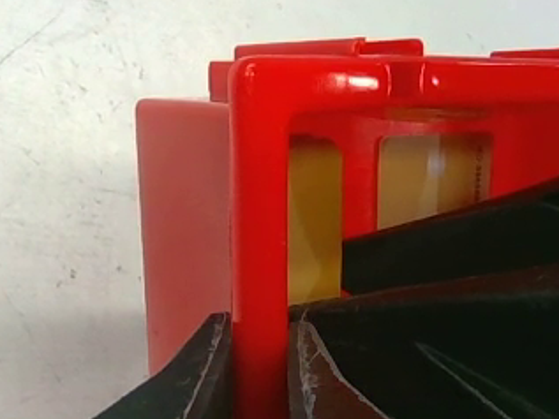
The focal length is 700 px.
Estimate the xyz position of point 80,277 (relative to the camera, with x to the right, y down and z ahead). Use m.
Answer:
(-0.094, 0.032, 0.328)

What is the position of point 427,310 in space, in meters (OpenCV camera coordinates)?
(0.031, 0.021, 0.144)

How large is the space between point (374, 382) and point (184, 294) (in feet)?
0.202

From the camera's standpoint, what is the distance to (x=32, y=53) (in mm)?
364

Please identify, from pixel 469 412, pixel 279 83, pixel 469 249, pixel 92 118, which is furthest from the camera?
pixel 92 118

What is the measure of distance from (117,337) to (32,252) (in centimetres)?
5.5

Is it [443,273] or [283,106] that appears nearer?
[283,106]

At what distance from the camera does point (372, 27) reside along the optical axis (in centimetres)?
54.4

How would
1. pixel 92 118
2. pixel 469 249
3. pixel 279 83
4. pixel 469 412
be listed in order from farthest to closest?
1. pixel 92 118
2. pixel 469 249
3. pixel 469 412
4. pixel 279 83

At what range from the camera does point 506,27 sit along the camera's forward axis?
2.204 feet

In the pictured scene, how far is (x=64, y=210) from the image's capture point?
338 mm

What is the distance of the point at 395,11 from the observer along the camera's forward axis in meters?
0.571

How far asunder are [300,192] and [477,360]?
6.0 cm

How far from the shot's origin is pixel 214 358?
11.6 cm

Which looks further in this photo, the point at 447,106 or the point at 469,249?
the point at 469,249

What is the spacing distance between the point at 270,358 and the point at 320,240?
0.058 m

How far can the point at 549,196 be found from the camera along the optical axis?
176 millimetres

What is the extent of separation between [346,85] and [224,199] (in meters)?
0.046

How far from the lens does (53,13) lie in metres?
0.382

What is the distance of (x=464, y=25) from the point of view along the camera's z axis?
626mm

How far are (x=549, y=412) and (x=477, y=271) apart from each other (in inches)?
2.05

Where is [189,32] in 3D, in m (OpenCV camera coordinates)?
(-0.055, -0.108, 0.433)

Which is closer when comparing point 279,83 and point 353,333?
point 279,83
